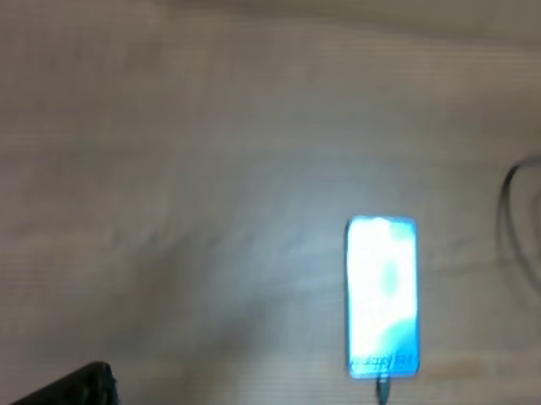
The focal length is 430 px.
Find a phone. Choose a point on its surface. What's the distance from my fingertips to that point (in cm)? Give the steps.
Where the fingertips would meet: pixel (317, 385), depth ~ 9.5 cm
Phone: pixel (382, 288), depth ~ 44.0 cm
Forward = object depth - fingertip depth = 44.0 - 9.5 = 34.5 cm
Right of the fingertips ~ 6.4 cm
Down from the fingertips ~ 2.1 cm
Straight-line distance = sqrt(forward**2 + right**2 + down**2) = sqrt(34.5**2 + 6.4**2 + 2.1**2) = 35.2 cm
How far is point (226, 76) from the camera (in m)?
0.448
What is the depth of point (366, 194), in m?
0.460
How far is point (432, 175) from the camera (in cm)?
47.8
